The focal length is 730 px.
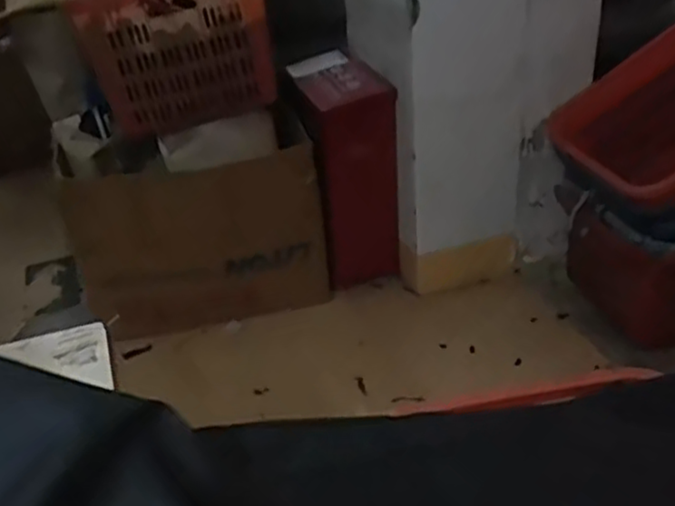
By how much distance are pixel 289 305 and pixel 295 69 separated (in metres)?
0.581

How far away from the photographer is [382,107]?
1606mm

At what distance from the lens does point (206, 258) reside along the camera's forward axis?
1.668m

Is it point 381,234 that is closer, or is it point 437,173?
point 437,173

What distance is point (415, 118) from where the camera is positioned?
1.509 metres

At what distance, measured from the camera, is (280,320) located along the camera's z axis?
172.2 cm

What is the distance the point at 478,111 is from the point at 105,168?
32.36 inches

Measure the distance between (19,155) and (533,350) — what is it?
70.66 inches

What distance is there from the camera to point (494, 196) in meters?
1.548

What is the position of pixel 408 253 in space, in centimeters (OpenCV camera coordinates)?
(16.6, 0.1, 169.7)

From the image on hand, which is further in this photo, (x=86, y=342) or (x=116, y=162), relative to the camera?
(x=116, y=162)

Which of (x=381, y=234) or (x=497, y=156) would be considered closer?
(x=497, y=156)

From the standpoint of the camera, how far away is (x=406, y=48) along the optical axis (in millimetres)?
1481

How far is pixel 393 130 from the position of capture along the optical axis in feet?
5.336

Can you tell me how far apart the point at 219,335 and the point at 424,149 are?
25.32 inches

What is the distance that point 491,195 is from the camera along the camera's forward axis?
1551 mm

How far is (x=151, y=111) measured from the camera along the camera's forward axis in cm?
145.4

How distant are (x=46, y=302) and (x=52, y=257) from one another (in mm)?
157

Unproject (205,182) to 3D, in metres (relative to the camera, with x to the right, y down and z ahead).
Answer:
(-0.291, -0.155, 1.598)

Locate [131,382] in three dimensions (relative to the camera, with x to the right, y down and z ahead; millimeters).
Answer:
(-458, 287, 1604)

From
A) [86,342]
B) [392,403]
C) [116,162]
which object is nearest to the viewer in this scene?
[86,342]

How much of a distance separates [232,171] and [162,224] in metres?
0.200

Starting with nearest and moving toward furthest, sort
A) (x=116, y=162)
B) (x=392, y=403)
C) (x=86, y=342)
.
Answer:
(x=86, y=342), (x=392, y=403), (x=116, y=162)
